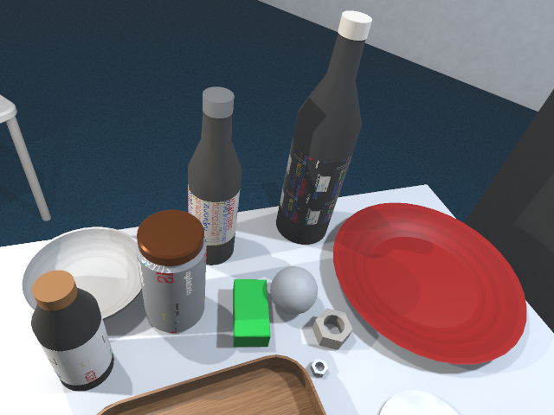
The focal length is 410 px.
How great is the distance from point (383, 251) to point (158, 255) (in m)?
0.342

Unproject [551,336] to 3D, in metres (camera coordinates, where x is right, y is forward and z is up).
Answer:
(0.355, 0.530, -0.167)

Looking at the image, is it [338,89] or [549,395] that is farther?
[549,395]

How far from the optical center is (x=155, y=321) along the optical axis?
445 millimetres

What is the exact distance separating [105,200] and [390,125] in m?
1.538

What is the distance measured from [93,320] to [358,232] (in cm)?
37.4

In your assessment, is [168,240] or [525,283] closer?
[168,240]

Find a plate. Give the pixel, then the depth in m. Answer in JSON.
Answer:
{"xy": [429, 284], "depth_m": 0.559}

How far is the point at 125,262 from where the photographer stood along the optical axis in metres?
0.509

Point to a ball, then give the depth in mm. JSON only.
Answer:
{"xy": [293, 290], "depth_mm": 463}

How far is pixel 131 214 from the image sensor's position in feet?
5.122

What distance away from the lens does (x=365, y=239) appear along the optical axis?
1.946 ft

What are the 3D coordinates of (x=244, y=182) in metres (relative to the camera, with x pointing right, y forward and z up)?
(-0.141, 1.781, 0.107)

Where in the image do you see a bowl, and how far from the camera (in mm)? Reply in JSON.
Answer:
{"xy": [90, 265], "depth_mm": 504}

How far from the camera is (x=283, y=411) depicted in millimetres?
416

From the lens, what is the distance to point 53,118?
1.911 metres

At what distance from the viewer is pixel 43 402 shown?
0.394 meters

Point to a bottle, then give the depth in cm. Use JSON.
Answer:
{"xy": [215, 176], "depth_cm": 43.4}

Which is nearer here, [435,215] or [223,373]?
[223,373]

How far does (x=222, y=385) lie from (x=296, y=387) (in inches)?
3.05

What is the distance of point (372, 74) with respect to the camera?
272.1 centimetres
